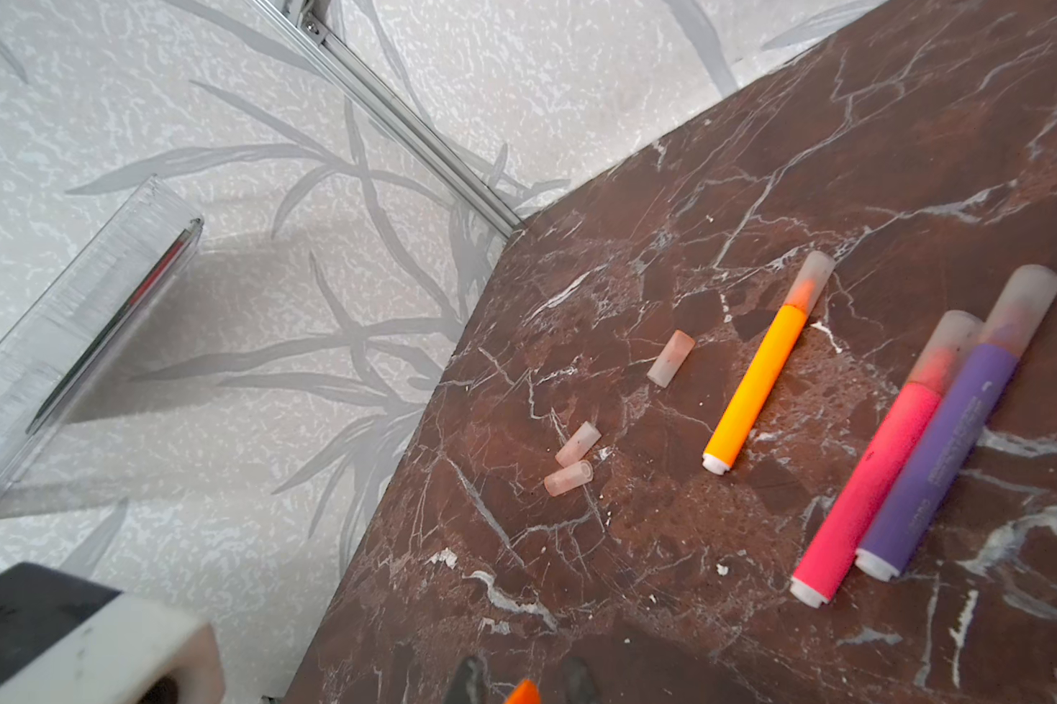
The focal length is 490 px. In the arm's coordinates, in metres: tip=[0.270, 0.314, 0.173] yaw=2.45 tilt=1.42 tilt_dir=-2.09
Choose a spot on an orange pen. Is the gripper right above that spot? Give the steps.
Orange pen: pixel (742, 410)
Where the gripper would land: (510, 679)
Error right in the picture ≈ 0.031 m
Error up in the picture ≈ 0.161 m
Picture right, in the arm's axes = (cos(yaw), sin(yaw)) = (cos(2.45), sin(2.45)) = (-0.770, 0.638)
Picture up, in the arm's axes = (-sin(yaw), cos(yaw)) = (-0.638, -0.770)
Move = error right × picture right + error up × picture up = 0.031 × (-0.770, 0.638) + 0.161 × (-0.638, -0.770) = (-0.127, -0.104) m
Target = tip + move = (0.270, 0.314) + (-0.127, -0.104) = (0.143, 0.210) m
Distance to move = √((-0.127)² + (-0.104)²) = 0.164 m
Lined up (within 0.02 m)? 0.164 ≥ 0.02, so no
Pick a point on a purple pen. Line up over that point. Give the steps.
Purple pen: pixel (924, 480)
Where the gripper would land: (510, 679)
Error right in the picture ≈ 0.079 m
Error up in the picture ≈ 0.085 m
Picture right, in the arm's axes = (cos(yaw), sin(yaw)) = (cos(2.45), sin(2.45)) = (-0.770, 0.638)
Picture up, in the arm's axes = (-sin(yaw), cos(yaw)) = (-0.638, -0.770)
Move = error right × picture right + error up × picture up = 0.079 × (-0.770, 0.638) + 0.085 × (-0.638, -0.770) = (-0.115, -0.015) m
Target = tip + move = (0.270, 0.314) + (-0.115, -0.015) = (0.155, 0.299) m
Distance to move = √((-0.115)² + (-0.015)²) = 0.116 m
Lined up before moving (within 0.02 m)? 0.116 ≥ 0.02, so no
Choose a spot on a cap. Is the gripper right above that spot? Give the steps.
Cap: pixel (1030, 291)
Where the gripper would land: (510, 679)
Error right in the picture ≈ 0.147 m
Error up in the picture ≈ 0.133 m
Picture right, in the arm's axes = (cos(yaw), sin(yaw)) = (cos(2.45), sin(2.45)) = (-0.770, 0.638)
Picture up, in the arm's axes = (-sin(yaw), cos(yaw)) = (-0.638, -0.770)
Move = error right × picture right + error up × picture up = 0.147 × (-0.770, 0.638) + 0.133 × (-0.638, -0.770) = (-0.198, -0.009) m
Target = tip + move = (0.270, 0.314) + (-0.198, -0.009) = (0.072, 0.305) m
Distance to move = √((-0.198)² + (-0.009)²) = 0.198 m
Lined up (within 0.02 m)? 0.198 ≥ 0.02, so no
